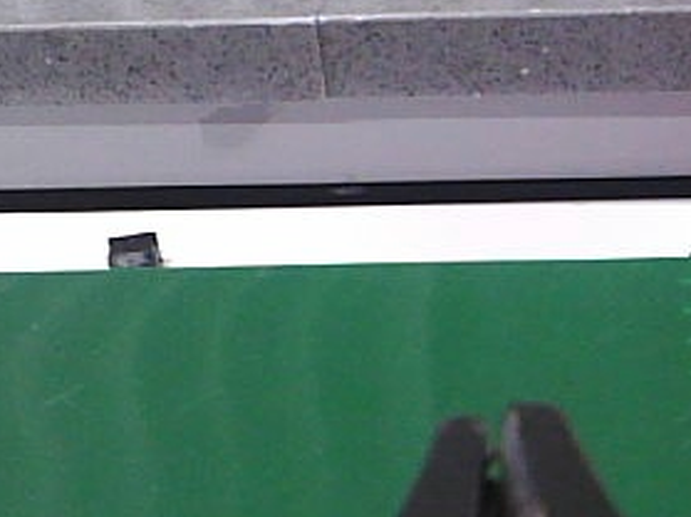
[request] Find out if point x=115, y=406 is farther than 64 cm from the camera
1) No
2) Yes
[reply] 1)
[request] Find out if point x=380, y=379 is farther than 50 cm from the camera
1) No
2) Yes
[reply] 1)
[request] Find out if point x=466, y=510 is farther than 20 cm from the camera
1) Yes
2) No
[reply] 2)
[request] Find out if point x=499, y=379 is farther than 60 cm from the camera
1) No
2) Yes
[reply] 1)
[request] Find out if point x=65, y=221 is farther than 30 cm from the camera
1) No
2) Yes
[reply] 2)
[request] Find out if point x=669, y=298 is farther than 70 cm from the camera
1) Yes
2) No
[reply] 2)
